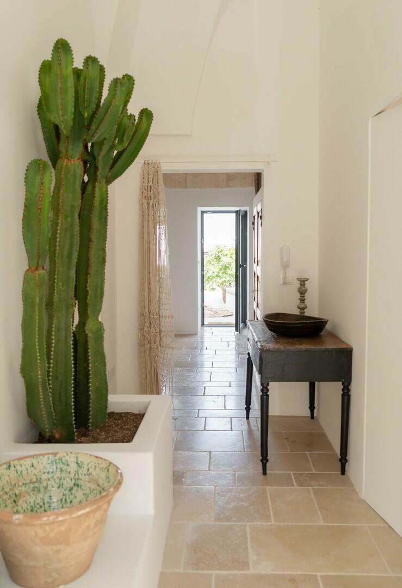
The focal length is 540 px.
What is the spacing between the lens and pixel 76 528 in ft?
4.96

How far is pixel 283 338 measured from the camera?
3480 mm

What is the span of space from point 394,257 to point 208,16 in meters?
2.37

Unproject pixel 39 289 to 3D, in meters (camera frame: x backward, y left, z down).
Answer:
(-2.08, 0.62, -0.02)

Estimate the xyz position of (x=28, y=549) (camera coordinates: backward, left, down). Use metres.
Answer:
(-1.50, 0.48, 0.71)

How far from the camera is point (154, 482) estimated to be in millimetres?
2133

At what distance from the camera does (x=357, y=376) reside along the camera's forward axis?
310 centimetres

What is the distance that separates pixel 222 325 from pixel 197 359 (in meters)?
2.91

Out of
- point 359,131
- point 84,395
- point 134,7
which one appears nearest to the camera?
point 84,395

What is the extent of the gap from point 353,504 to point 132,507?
1377mm

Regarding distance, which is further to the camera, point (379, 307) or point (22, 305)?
point (379, 307)

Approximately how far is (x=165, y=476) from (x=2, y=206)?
1.41 metres

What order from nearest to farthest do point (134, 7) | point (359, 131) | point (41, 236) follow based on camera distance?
point (41, 236)
point (359, 131)
point (134, 7)

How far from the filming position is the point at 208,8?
3.83 m

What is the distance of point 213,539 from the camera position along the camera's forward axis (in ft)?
8.36

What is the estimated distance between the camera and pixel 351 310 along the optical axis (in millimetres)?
3213

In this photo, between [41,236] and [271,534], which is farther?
[271,534]

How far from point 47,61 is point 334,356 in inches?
85.7

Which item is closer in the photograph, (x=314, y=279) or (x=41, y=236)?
(x=41, y=236)

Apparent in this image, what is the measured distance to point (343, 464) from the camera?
3.23 meters

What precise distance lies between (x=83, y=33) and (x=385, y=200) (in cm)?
218

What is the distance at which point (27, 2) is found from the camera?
2389mm

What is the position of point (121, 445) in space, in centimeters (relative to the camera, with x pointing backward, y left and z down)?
(-216, 32, 60)
